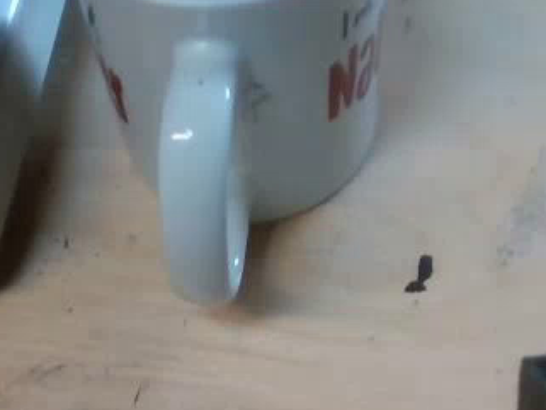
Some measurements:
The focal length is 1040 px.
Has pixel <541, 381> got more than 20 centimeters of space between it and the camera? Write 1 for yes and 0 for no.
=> 0
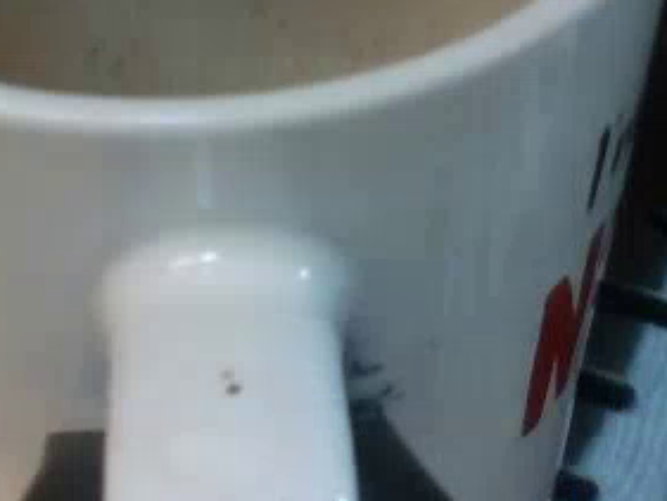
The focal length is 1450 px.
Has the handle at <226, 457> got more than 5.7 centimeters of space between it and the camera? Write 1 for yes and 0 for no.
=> 1
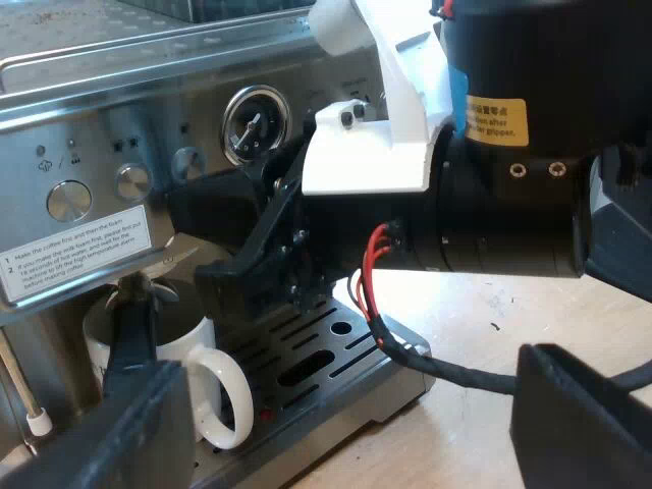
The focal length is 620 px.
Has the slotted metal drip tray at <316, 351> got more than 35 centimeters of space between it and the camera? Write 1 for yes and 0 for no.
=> 1
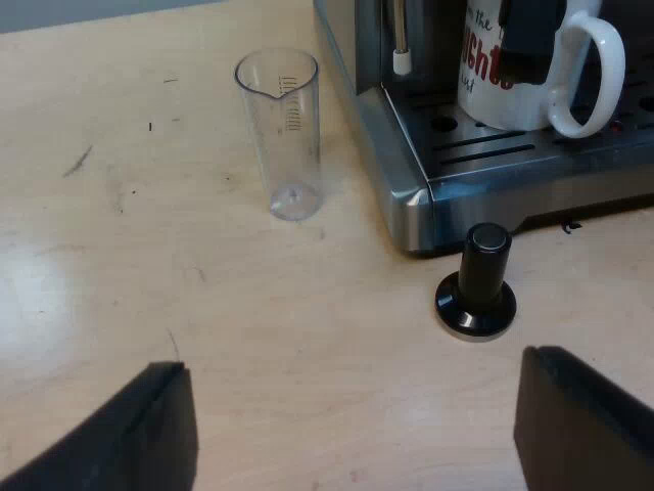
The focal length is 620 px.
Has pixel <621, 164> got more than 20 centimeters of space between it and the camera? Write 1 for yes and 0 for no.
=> 1
